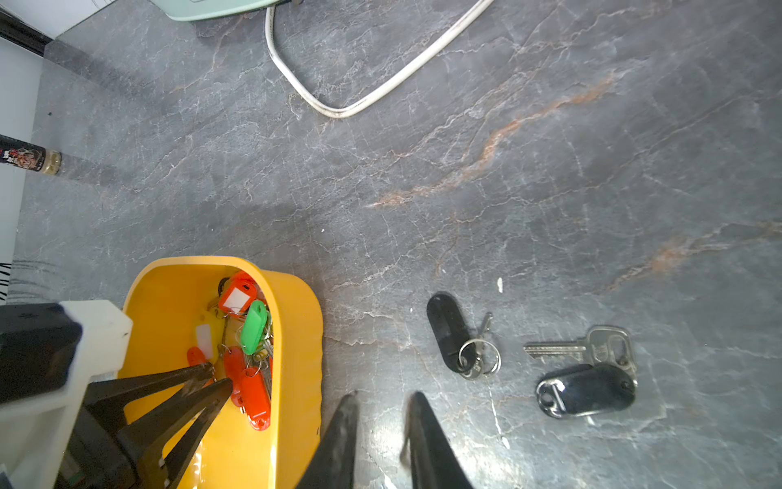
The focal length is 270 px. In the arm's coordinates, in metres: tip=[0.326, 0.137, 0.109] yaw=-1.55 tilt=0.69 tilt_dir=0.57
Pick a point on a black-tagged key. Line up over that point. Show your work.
Black-tagged key: pixel (448, 330)
Going straight down, the gripper lands at: (442, 340)
Offset right in the image: about 0.004 m
Offset up in the image: about 0.007 m
Image right, in the arm's axes = (cos(yaw), sin(yaw)) = (cos(-1.55), sin(-1.55)) = (0.021, -1.000)
Image up, in the arm's axes = (-sin(yaw), cos(yaw)) = (1.000, 0.021)
Move = offset right * image right + offset up * image up = 0.004 * (0.021, -1.000) + 0.007 * (1.000, 0.021) = (0.007, -0.004) m
Target = tip + move = (0.326, 0.137) + (0.007, -0.004) = (0.333, 0.133) m
Length of the move = sqrt(0.007^2 + (-0.004)^2) = 0.008 m
Lined up already (within 0.02 m)? 0.008 < 0.02, so yes
